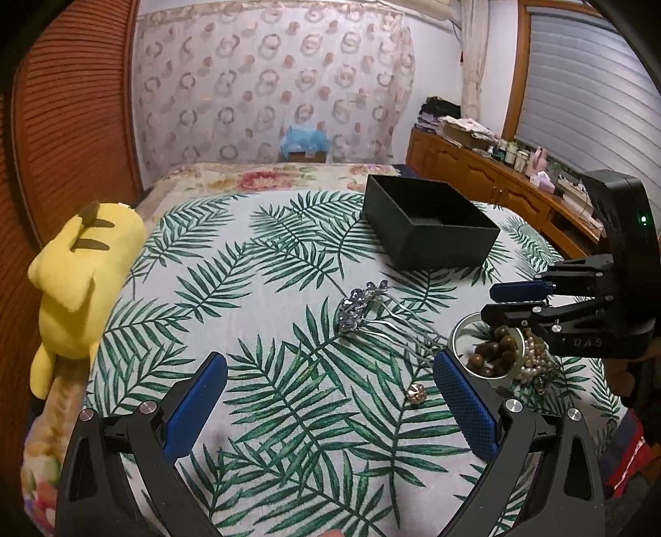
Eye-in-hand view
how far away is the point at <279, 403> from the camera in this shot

14.7 cm

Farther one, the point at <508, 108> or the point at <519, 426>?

the point at <508, 108>

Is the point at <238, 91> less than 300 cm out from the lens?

yes

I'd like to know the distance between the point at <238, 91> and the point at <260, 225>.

189.6 cm

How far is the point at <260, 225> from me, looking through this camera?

29.4 cm

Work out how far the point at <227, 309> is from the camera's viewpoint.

19.9 cm

